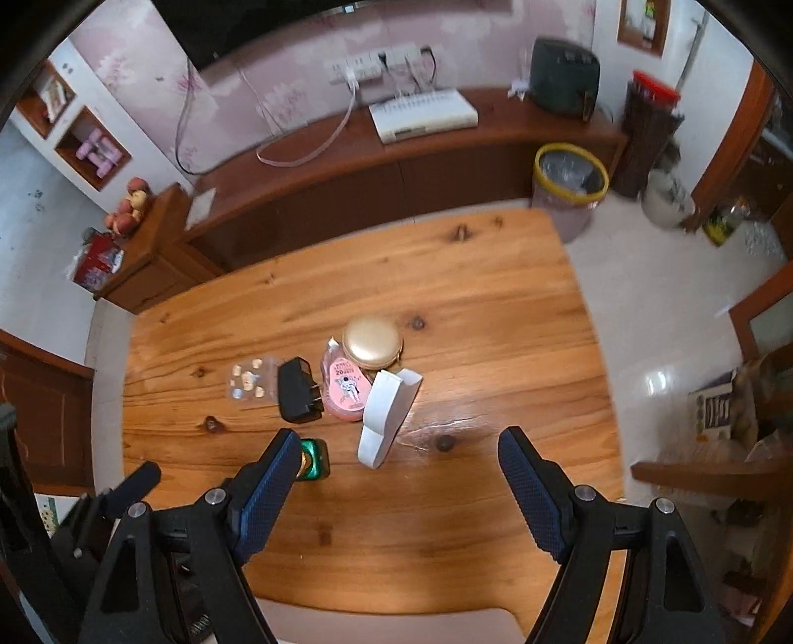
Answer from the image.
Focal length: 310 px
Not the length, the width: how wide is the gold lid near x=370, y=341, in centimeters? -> Best guess: 5.3 cm.
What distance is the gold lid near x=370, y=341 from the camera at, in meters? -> Estimated at 0.265 m.
